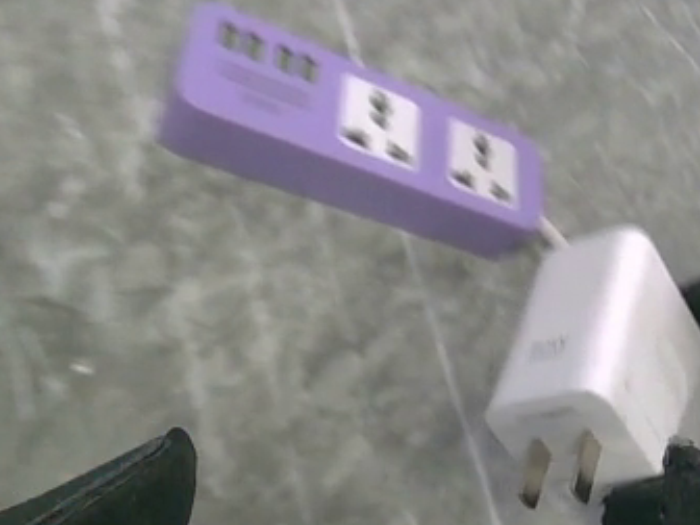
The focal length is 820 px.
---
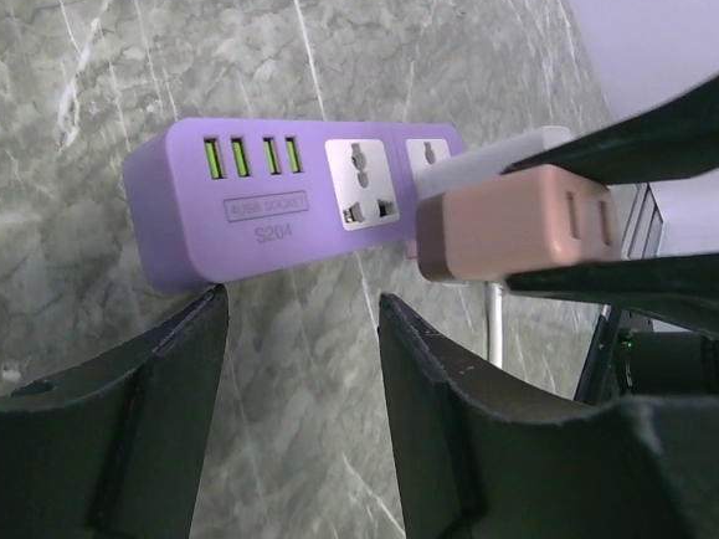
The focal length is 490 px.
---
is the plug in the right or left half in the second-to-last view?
right
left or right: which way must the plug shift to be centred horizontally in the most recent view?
left
